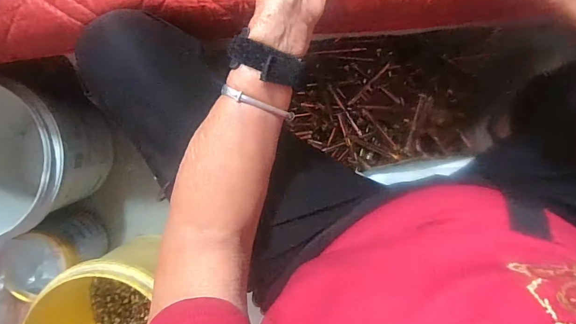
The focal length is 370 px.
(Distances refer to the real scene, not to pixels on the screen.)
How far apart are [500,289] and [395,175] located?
10.04 inches

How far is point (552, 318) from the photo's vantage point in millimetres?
234

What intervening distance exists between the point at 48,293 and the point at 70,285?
6.6 cm

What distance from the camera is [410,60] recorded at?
0.768 m

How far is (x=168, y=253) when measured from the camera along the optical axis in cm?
30.3

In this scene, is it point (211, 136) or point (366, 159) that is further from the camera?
point (366, 159)

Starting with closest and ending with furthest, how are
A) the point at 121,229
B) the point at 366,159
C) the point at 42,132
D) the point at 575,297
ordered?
the point at 575,297, the point at 42,132, the point at 366,159, the point at 121,229

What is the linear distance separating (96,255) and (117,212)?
10.4 cm

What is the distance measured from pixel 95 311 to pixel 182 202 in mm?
677

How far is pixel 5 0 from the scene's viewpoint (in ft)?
1.146

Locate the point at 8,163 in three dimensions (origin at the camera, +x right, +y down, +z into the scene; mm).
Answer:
(-624, 4, 755)

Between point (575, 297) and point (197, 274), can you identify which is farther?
point (197, 274)

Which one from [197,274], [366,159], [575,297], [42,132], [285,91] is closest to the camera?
[575,297]

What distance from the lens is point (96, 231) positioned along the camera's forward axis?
0.813 metres

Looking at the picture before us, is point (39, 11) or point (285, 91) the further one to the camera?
point (39, 11)

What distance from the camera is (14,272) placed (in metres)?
0.693

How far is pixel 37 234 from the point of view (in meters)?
0.686

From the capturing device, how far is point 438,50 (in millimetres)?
759

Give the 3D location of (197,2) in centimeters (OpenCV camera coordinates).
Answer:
(-9.5, -16.6, 36.3)

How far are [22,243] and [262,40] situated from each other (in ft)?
2.208

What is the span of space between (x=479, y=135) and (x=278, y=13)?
0.610m

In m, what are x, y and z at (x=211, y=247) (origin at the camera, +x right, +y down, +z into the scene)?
(-0.063, 0.069, 0.301)

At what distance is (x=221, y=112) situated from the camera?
308mm
